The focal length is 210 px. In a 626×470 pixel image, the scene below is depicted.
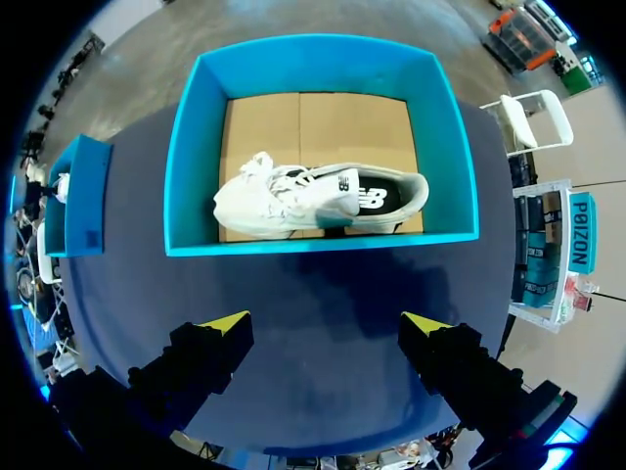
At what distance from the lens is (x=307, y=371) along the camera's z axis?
1.114 ft

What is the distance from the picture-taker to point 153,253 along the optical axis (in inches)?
12.20

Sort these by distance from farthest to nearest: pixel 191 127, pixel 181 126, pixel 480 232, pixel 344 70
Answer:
pixel 480 232
pixel 344 70
pixel 191 127
pixel 181 126

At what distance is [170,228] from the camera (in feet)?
0.60

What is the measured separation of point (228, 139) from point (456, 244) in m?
0.47

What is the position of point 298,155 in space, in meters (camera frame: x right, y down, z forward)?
(-0.047, -0.142, 0.320)

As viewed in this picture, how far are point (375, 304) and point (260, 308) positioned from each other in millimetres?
199

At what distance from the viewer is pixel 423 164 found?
316 mm

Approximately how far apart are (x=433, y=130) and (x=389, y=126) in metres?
0.09

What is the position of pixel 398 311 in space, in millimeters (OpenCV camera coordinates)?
(131, 130, 346)

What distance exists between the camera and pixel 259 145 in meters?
0.31

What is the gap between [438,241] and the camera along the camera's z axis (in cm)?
20.0

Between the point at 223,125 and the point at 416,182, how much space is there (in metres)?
0.34

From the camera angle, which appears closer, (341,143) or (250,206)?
(250,206)

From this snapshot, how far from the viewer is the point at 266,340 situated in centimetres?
33.2

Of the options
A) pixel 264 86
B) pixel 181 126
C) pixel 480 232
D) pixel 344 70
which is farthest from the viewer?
pixel 480 232

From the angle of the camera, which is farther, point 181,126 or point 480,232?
point 480,232

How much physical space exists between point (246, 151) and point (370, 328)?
1.249 feet

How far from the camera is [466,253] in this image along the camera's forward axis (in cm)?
35.2

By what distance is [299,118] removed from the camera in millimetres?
316

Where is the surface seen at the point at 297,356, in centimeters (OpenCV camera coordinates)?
(-5.4, 21.5, 33.7)

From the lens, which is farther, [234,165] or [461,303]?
[461,303]

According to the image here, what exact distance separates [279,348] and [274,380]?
8.7cm
